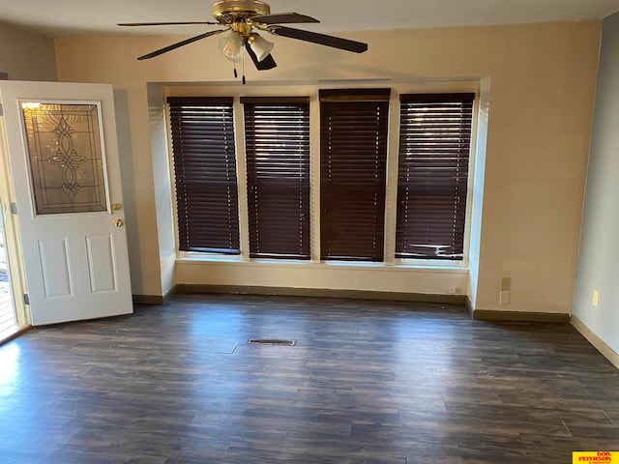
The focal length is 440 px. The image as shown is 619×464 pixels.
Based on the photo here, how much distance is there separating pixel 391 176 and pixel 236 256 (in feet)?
6.24

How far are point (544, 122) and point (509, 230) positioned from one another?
96cm

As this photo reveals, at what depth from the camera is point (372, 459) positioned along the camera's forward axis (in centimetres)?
231

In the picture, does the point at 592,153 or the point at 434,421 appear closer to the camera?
the point at 434,421

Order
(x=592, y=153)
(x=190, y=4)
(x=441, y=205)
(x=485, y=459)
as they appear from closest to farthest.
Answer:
(x=485, y=459), (x=190, y=4), (x=592, y=153), (x=441, y=205)

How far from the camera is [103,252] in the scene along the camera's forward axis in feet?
13.4

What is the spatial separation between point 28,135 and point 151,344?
2.07 metres

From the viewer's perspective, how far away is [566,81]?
360 cm

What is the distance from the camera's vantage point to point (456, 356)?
135 inches

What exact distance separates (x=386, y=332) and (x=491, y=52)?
2.55 meters

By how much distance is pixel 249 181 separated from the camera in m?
4.62

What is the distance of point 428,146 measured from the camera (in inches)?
167

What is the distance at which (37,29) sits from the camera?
3.78m

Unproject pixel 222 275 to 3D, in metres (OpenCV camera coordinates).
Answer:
(-0.97, 0.48, 4.87)

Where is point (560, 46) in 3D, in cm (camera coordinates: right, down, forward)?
(205, -151, 356)

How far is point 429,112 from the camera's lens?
165 inches

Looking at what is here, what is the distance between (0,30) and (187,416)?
3.41m

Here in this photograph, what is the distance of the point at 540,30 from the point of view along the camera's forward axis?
357cm

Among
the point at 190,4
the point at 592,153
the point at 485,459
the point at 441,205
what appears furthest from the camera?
the point at 441,205

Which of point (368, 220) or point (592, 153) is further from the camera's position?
point (368, 220)

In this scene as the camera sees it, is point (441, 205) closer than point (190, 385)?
No

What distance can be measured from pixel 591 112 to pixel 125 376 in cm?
422

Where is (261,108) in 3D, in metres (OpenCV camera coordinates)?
(-0.49, -1.25, 4.44)
